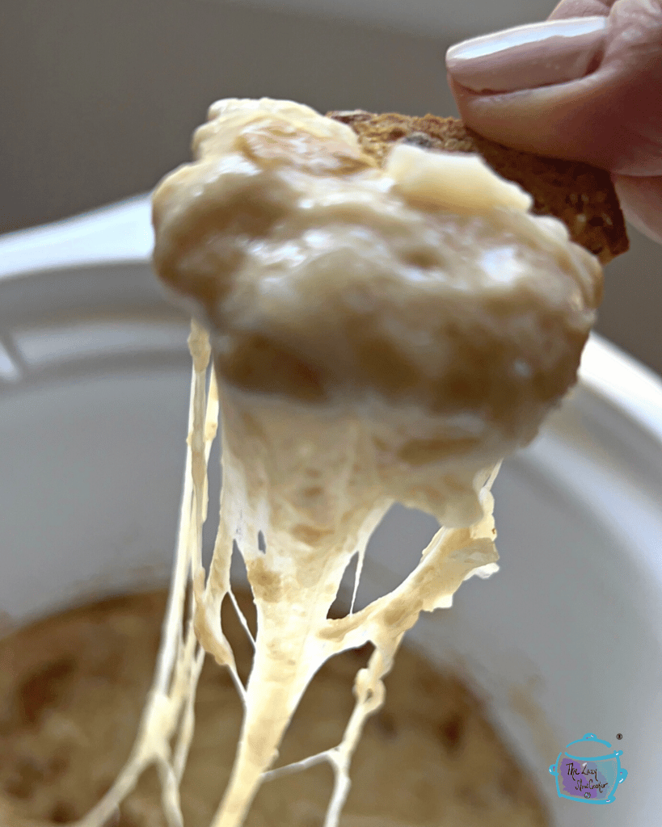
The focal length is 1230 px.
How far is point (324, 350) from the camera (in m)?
0.105
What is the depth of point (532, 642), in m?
0.194
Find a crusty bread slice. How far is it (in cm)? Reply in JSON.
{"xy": [525, 169], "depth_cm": 13.4}
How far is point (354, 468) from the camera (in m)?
0.118
